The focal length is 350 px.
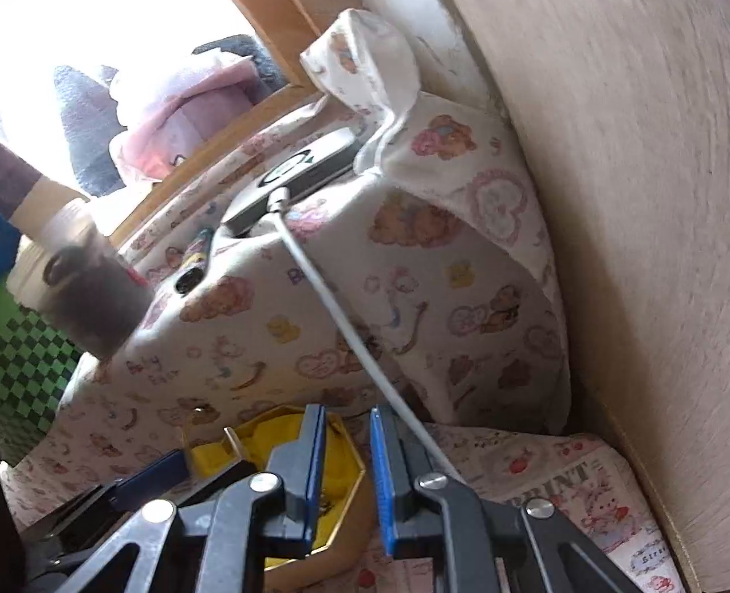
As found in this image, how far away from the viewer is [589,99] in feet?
0.258

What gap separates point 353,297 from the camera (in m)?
0.179

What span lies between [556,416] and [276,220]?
258mm

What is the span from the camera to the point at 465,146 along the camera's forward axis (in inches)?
5.93

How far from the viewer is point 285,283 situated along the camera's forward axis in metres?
0.182

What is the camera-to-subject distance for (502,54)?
0.107m

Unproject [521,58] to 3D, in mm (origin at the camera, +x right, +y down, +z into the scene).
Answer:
(58, -88, 97)

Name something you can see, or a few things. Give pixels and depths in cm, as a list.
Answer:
- strawberry-print sheet [569, 482]: 15.3 cm

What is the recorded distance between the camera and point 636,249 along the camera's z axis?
96 millimetres

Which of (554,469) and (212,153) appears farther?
(212,153)

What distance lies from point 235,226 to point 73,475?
376 mm

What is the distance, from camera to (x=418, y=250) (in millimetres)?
178

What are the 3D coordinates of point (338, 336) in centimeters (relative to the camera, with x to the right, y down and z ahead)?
(-1.6, 2.4, 20.8)

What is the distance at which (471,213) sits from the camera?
0.144 meters

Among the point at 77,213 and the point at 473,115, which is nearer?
the point at 473,115

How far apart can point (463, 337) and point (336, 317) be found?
12.1cm

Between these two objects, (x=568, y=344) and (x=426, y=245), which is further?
(x=568, y=344)

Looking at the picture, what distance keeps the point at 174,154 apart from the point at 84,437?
30.0 cm
